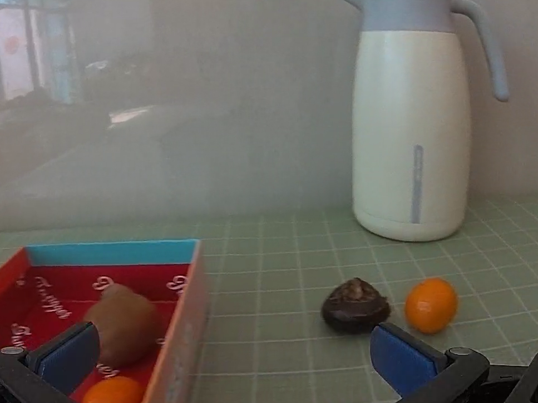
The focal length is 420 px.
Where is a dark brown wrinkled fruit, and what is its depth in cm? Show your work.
Pixel: (356, 305)
Endpoints: (333, 330), (376, 288)
Apparent size = √((376 - 333)² + (330 - 288)²) = 60 px
Physical size ≈ 4.2 cm
Depth = focal length · physical size / apparent size = 420 · 4.2 / 60 = 29.4 cm
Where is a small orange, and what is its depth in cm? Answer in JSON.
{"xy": [431, 305], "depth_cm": 25.0}
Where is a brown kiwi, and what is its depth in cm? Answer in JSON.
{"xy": [123, 323], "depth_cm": 25.8}
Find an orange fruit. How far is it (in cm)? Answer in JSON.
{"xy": [112, 401], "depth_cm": 19.2}
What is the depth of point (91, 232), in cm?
50.3
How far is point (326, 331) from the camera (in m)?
0.290
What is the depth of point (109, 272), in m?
0.336
